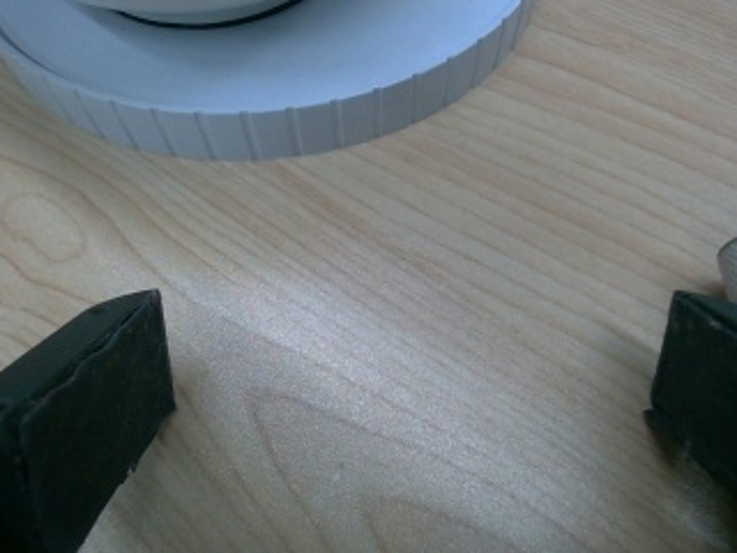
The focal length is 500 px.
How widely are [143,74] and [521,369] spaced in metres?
0.108

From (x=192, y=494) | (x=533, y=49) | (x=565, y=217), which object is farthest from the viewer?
(x=533, y=49)

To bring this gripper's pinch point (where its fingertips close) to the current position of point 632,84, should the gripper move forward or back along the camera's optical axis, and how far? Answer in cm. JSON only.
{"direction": "forward", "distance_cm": 2.0}

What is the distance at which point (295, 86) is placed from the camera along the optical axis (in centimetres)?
11.4

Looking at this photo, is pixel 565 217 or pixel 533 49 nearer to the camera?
pixel 565 217

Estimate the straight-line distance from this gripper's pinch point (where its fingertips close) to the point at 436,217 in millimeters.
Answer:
21

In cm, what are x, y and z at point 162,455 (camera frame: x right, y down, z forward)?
(-3.7, 3.2, 9.0)

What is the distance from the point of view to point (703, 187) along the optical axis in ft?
0.385

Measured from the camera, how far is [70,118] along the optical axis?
0.124 metres

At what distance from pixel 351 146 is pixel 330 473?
0.247 feet

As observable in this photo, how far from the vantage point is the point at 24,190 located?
0.117 metres

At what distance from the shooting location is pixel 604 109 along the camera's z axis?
129 millimetres

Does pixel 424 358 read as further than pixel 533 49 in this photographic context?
No

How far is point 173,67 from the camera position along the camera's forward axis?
4.68 inches

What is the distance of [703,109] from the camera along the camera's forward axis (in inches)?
5.06

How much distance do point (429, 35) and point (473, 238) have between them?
5.2 centimetres

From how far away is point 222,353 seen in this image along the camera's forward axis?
0.325 feet

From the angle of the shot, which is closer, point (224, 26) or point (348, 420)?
point (348, 420)

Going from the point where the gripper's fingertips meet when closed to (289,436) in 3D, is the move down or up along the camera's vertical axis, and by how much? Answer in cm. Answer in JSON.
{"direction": "down", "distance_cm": 2.3}

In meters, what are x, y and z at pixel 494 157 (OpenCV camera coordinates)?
(0.030, -0.029, 0.121)

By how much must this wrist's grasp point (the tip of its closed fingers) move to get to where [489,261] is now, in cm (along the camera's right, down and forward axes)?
(1.8, -1.0, -0.4)

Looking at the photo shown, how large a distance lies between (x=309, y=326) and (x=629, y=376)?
2.50 inches

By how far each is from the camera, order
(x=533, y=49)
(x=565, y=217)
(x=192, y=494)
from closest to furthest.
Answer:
(x=192, y=494), (x=565, y=217), (x=533, y=49)

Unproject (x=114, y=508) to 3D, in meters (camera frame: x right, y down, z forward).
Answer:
(-0.044, 0.040, 0.086)

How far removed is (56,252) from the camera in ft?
0.360

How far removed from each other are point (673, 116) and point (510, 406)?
0.090 metres

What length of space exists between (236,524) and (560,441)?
5.9 cm
